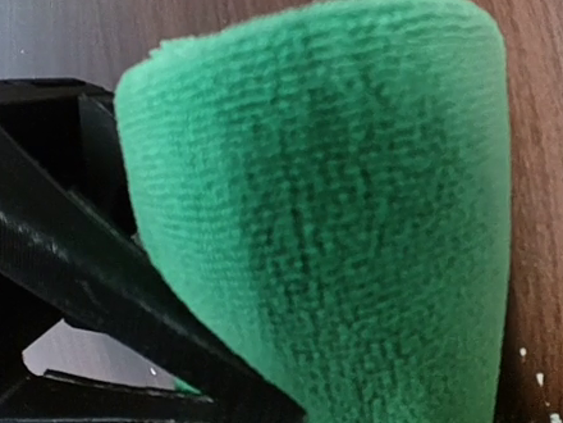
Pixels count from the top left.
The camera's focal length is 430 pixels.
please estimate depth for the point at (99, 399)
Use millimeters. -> 69
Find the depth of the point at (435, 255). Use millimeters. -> 57
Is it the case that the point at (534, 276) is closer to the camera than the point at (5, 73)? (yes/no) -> Yes
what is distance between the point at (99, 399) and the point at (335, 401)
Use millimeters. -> 42
